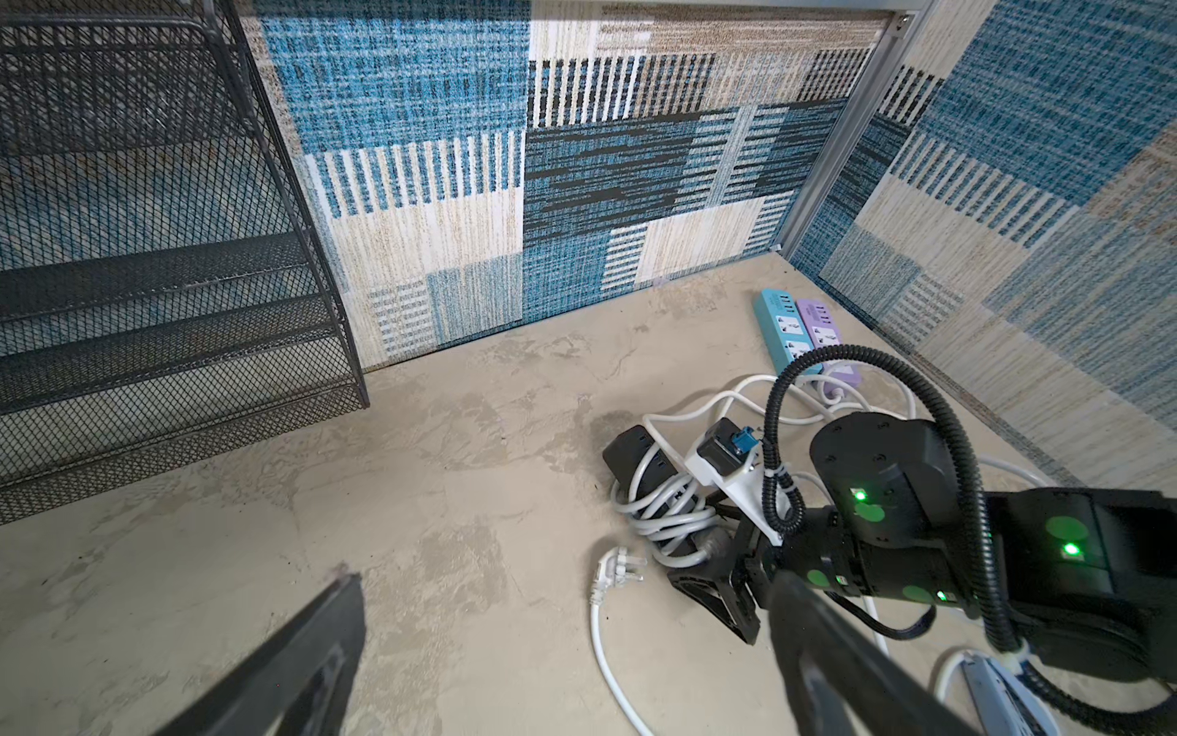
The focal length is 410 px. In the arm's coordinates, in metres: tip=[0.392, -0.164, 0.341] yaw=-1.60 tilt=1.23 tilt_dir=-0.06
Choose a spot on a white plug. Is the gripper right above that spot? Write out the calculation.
White plug: pixel (618, 565)
Where the gripper would land: (530, 721)
Gap right in the image ≈ 0.076 m
Gap up in the image ≈ 0.108 m
Image right, in the arm's axes = (cos(yaw), sin(yaw)) = (cos(-1.60), sin(-1.60)) = (-0.029, -1.000)
Image up, in the arm's axes = (-sin(yaw), cos(yaw)) = (1.000, -0.029)
Move = gap right × image right + gap up × image up = 0.076 × (-0.029, -1.000) + 0.108 × (1.000, -0.029) = (0.106, -0.079) m
Target = tip + move = (0.392, -0.164) + (0.106, -0.079) = (0.498, -0.243) m
Distance to move = √(0.106² + (-0.079)²) = 0.132 m
Lined up (within 0.02 m)? 0.132 ≥ 0.02, so no
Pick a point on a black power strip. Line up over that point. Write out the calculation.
Black power strip: pixel (627, 449)
Where the gripper would land: (530, 721)
Gap right in the image ≈ 0.082 m
Gap up in the image ≈ 0.195 m
Image right, in the arm's axes = (cos(yaw), sin(yaw)) = (cos(-1.60), sin(-1.60)) = (-0.029, -1.000)
Image up, in the arm's axes = (-sin(yaw), cos(yaw)) = (1.000, -0.029)
Move = gap right × image right + gap up × image up = 0.082 × (-0.029, -1.000) + 0.195 × (1.000, -0.029) = (0.193, -0.088) m
Target = tip + move = (0.392, -0.164) + (0.193, -0.088) = (0.585, -0.252) m
Distance to move = √(0.193² + (-0.088)²) = 0.212 m
Lined up to begin with (within 0.02 m)? 0.212 ≥ 0.02, so no
